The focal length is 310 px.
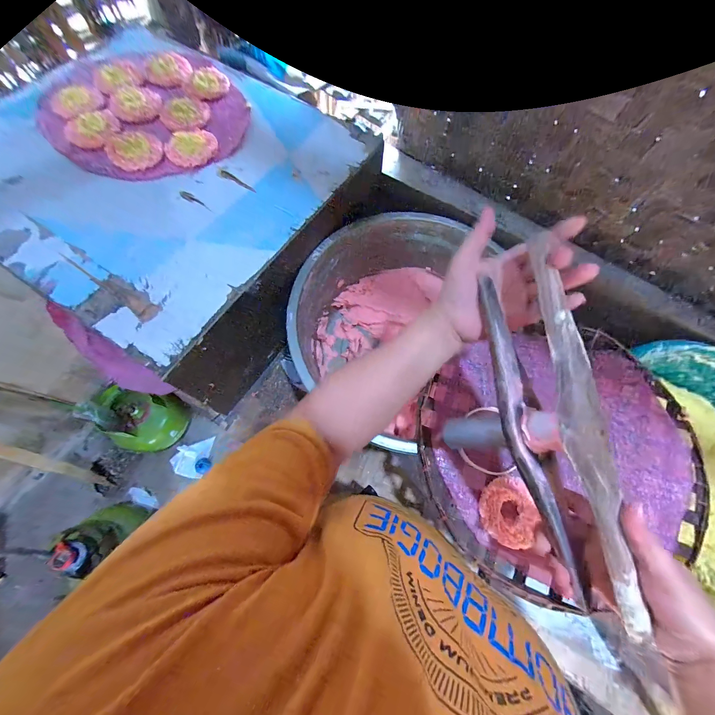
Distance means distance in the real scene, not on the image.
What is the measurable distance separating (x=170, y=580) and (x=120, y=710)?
0.04m

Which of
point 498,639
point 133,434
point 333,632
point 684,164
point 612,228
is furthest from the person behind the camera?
point 133,434

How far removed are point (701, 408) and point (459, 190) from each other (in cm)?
61.5

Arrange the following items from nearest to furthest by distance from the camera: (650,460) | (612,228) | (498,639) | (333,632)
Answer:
(333,632) < (498,639) < (650,460) < (612,228)

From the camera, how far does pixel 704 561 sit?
1.438 feet

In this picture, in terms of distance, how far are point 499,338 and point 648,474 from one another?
33.2cm

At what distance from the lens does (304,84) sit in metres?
0.79

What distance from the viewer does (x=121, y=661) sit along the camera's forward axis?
0.407 ft

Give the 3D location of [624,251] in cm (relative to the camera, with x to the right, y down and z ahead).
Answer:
(53.2, -21.2, 61.2)

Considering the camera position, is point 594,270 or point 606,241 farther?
point 606,241

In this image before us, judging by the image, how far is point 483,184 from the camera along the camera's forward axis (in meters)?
0.69

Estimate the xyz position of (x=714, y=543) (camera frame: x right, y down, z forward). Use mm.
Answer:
(535, 279, 461)

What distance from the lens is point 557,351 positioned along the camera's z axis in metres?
0.25

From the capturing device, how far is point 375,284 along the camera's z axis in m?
0.66

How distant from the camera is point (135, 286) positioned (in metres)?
0.40

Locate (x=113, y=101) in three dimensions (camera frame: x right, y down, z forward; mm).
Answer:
(-404, -424, 509)

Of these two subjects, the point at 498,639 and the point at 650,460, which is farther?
the point at 650,460

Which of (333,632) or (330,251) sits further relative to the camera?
(330,251)

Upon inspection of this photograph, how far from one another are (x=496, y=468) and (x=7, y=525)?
1.71 meters

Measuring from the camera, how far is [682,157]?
468mm

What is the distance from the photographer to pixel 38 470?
1.12 meters

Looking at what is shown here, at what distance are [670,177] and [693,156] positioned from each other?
0.04 m

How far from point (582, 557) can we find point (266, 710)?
29.6cm
